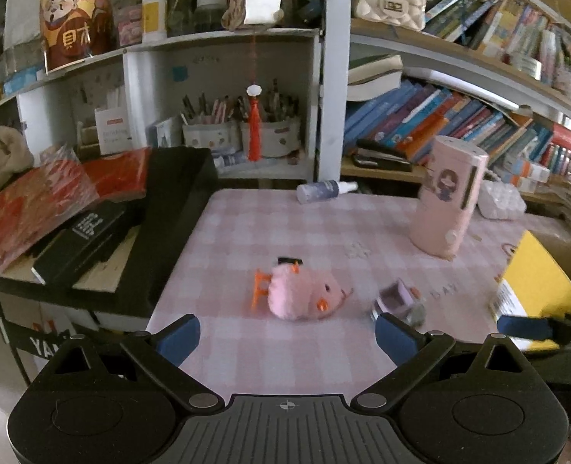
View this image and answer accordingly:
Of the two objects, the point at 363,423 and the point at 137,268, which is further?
the point at 137,268

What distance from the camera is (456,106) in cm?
50.0

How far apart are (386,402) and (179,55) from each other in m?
0.833

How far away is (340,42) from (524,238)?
0.384 m

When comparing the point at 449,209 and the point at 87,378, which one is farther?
the point at 449,209

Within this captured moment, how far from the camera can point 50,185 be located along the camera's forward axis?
0.419 meters

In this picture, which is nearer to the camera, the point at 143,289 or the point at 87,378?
the point at 87,378

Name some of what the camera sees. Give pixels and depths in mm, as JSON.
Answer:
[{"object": "tablecloth", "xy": [249, 228], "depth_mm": 420}]

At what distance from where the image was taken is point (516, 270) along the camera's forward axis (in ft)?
0.795

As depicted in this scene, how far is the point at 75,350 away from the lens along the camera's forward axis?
69 mm

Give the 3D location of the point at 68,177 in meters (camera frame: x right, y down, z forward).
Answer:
(-0.417, -0.111, 0.429)

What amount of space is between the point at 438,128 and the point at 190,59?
2.091 feet

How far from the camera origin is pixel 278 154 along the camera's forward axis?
2.136ft

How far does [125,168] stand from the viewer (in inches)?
18.01

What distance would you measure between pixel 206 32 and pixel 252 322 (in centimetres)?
55.0

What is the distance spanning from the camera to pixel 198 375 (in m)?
0.224

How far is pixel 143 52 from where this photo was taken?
0.486 metres

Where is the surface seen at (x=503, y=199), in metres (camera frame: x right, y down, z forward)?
(0.442, -0.074, 0.456)
